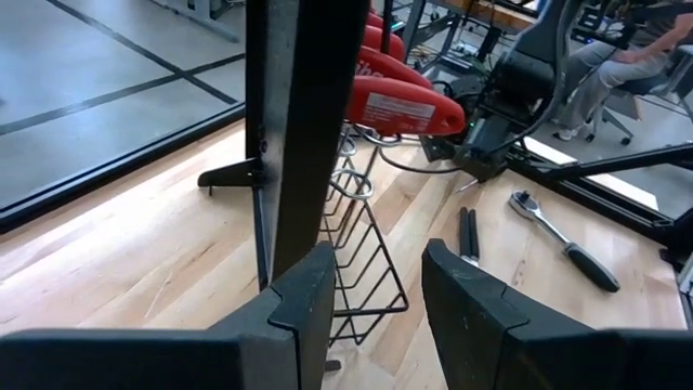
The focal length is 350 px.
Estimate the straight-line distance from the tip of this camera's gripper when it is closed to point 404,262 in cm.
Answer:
35.1

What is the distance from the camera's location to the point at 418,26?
192.7 cm

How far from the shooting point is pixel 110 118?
176.1 cm

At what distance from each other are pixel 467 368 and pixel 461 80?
58.1 cm

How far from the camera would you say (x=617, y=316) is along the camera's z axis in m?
0.461

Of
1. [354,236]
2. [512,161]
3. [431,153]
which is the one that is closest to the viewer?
[354,236]

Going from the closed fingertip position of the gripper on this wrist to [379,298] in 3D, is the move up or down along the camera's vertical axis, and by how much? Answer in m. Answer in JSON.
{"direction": "down", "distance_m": 0.096}

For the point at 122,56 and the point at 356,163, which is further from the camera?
the point at 122,56

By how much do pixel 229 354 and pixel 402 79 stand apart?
181mm

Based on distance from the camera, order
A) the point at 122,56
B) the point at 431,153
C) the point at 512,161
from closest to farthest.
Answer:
the point at 431,153 < the point at 512,161 < the point at 122,56

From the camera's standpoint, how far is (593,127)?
2925 mm

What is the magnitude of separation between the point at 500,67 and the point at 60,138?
1912 mm

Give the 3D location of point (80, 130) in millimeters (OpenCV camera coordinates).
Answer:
(-1276, -321, 1653)

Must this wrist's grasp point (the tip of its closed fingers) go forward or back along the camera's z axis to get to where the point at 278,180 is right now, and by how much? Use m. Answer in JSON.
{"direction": "forward", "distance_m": 0.024}

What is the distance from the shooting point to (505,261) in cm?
49.1

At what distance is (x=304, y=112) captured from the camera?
0.107 meters

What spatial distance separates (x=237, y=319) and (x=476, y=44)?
365.9cm

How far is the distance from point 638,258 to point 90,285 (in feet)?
2.484

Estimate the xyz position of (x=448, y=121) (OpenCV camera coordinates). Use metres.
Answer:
(0.051, -0.038, 0.177)

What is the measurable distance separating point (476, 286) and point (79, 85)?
8.031 ft

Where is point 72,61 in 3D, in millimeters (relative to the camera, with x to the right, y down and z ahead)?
(-1631, -806, 2045)

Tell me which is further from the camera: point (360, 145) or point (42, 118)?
point (42, 118)

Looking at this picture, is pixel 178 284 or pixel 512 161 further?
pixel 512 161

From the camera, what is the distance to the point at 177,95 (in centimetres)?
202.8

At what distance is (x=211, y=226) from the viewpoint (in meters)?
0.420

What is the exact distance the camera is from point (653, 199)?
0.710m

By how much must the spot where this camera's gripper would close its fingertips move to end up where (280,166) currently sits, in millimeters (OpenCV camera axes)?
(-34, -30, 14)
